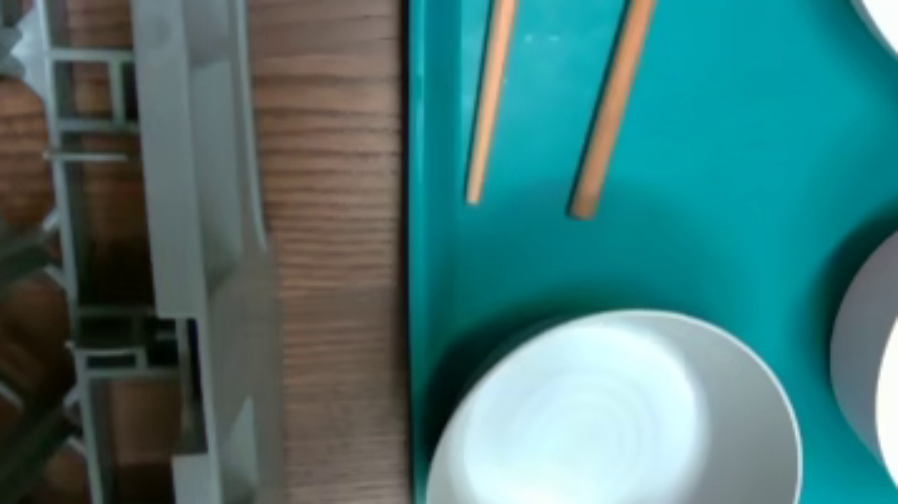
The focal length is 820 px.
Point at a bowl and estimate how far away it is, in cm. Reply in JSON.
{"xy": [615, 477], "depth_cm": 29.4}
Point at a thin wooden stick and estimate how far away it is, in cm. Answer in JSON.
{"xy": [615, 116], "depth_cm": 25.8}
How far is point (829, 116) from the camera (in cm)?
27.6
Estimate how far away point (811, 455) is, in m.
0.314
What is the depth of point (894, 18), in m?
0.259
